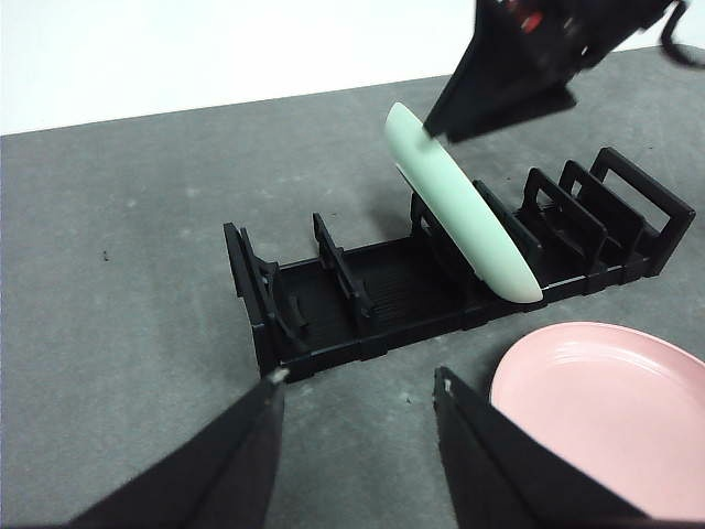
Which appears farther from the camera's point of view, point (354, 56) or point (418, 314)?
point (354, 56)

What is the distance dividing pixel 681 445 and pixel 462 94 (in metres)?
0.299

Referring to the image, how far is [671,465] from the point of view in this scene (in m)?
0.355

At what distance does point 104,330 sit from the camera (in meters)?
0.427

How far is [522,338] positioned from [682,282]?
0.209 metres

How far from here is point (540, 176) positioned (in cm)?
50.2

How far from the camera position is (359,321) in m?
0.392

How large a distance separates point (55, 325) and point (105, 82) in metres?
0.363

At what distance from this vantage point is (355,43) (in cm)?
72.8

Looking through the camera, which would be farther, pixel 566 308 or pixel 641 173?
pixel 641 173

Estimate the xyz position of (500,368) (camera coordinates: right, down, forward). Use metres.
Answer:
(0.109, 0.080, 0.390)

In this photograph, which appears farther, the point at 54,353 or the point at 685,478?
the point at 54,353

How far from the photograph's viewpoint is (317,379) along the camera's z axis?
0.400 metres

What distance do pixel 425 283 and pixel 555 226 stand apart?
0.158 meters

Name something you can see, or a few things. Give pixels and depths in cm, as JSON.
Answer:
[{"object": "grey bench", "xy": [133, 287], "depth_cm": 46.4}, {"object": "divider", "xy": [513, 220], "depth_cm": 43.7}]

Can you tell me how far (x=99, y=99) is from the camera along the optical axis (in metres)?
0.655

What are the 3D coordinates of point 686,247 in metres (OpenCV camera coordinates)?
(0.346, -0.019, 0.533)

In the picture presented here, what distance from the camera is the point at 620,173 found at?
52.6 centimetres
